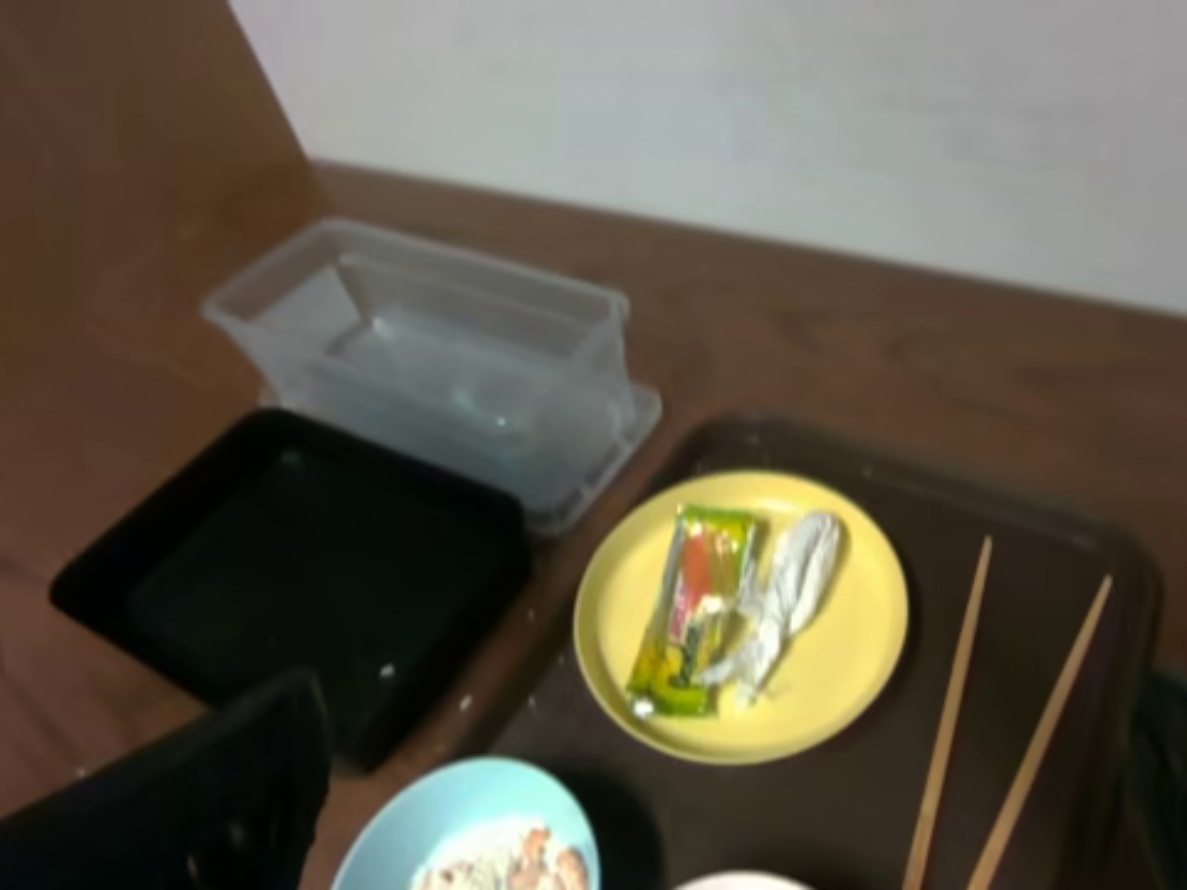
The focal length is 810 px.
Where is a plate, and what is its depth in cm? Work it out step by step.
Pixel: (842, 656)
Opposite edges: (574, 618), (906, 618)
Apparent size = 906 - 574 = 332 px
Actual size ≈ 18.4 cm
Distance from the camera = focal length × actual size / apparent size = 810 × 18.4 / 332 = 44.9 cm
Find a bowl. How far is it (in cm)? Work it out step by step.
Pixel: (478, 792)
Opposite edges: (372, 823), (587, 823)
Apparent size = 587 - 372 = 215 px
Actual size ≈ 9.9 cm
Distance from the camera = focal length × actual size / apparent size = 810 × 9.9 / 215 = 37.3 cm
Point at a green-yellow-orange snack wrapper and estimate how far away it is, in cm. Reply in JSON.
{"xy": [708, 572], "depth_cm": 47.4}
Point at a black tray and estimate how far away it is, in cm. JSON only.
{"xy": [312, 555], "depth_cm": 53.8}
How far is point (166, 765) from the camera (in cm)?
7.3
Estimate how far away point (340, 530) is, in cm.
54.9
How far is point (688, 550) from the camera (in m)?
0.486
